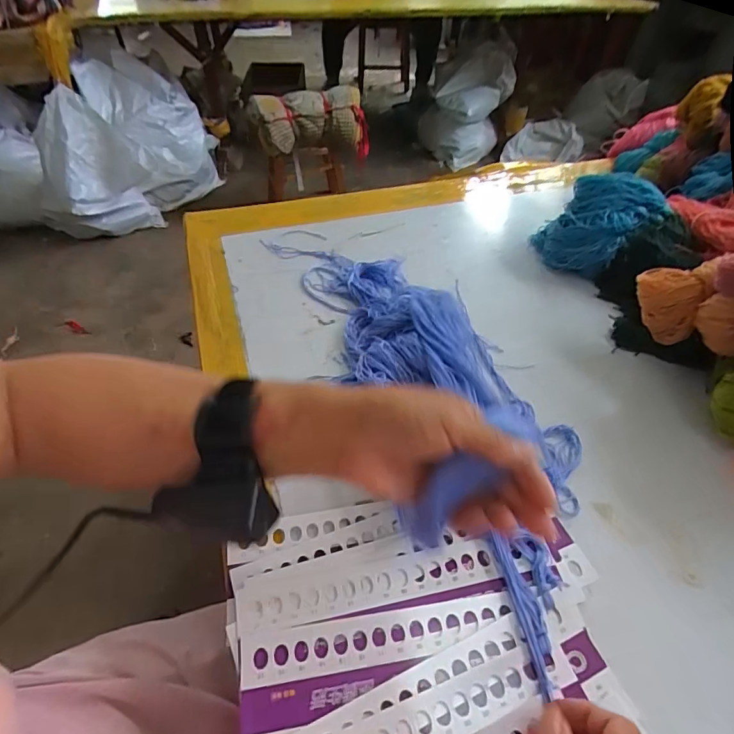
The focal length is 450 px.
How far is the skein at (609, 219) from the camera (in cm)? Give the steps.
Opposite edges: (547, 266), (646, 180)
Real size ≈ 17.8 cm
Size in pixels = √((646 - 547)² + (266 - 180)²) = 131 px
Depth = focal length · real size / size in pixels = 450 · 17.8 / 131 = 61.1 cm
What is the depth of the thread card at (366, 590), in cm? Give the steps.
Opposite edges: (235, 612), (489, 549)
Real size ≈ 19.4 cm
Size in pixels = √((489 - 235)² + (612 - 549)²) = 262 px
Depth = focal length · real size / size in pixels = 450 · 19.4 / 262 = 33.3 cm
